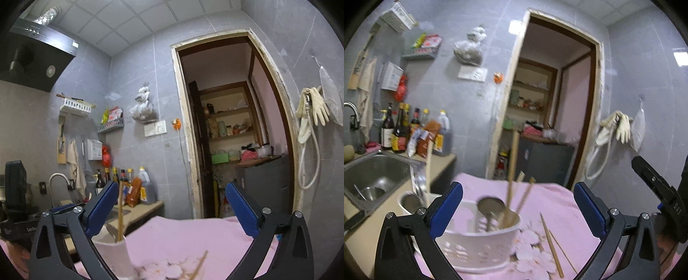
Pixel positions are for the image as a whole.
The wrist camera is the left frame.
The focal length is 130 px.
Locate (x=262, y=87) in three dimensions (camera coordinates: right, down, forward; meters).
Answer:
(1.123, -0.685, 1.218)

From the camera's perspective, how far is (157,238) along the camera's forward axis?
37.8 centimetres

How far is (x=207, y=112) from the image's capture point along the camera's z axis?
6.727 ft

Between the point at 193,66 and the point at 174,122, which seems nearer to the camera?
the point at 174,122

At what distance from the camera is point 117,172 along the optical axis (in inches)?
41.15

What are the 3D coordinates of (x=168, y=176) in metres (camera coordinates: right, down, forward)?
(-0.014, 0.215, 0.857)

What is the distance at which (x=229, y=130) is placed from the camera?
6.341ft

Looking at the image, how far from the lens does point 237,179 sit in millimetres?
1337

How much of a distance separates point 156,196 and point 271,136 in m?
1.528

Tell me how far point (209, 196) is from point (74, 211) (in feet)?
5.187

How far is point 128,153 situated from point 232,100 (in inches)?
72.80

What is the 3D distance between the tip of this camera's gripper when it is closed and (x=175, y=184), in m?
0.743

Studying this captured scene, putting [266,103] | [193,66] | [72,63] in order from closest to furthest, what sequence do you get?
[72,63]
[266,103]
[193,66]

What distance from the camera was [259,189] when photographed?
0.891m

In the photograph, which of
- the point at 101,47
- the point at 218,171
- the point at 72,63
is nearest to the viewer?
the point at 72,63

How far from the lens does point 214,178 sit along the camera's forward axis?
198.3cm

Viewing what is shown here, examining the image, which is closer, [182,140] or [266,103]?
[182,140]

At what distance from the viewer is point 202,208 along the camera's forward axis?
0.786m

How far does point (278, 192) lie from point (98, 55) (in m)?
2.275

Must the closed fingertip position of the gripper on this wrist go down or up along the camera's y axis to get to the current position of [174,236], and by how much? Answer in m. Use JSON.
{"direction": "down", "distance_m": 0.285}

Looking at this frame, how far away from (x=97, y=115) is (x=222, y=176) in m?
1.883

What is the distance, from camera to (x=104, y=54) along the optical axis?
115.5cm

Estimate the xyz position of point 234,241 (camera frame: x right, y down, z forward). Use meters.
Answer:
(0.186, 0.286, 0.273)

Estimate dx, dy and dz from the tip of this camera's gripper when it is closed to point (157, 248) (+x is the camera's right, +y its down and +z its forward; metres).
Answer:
(-0.041, 0.288, 0.185)

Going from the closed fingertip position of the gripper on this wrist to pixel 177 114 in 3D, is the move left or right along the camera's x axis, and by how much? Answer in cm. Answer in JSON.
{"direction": "right", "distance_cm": 4.6}

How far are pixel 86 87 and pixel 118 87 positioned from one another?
32.0 cm

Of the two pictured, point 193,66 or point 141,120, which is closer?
point 141,120
